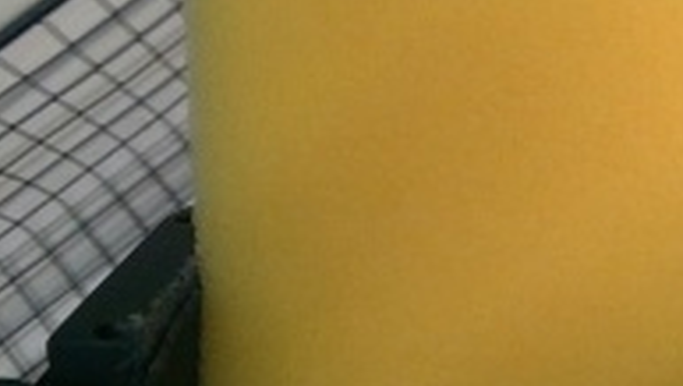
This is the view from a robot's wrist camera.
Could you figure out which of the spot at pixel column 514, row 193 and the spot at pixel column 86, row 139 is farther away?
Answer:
The spot at pixel column 86, row 139
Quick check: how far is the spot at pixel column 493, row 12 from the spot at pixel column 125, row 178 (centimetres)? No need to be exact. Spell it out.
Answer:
Twenty centimetres
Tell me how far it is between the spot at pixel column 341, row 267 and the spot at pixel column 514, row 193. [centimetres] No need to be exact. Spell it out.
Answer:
Two centimetres
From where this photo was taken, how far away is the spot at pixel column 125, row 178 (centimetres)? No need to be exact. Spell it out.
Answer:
Twenty-five centimetres
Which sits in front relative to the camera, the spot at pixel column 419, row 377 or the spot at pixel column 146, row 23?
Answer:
The spot at pixel column 419, row 377
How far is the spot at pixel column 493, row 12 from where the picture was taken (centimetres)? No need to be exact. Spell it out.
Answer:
Seven centimetres
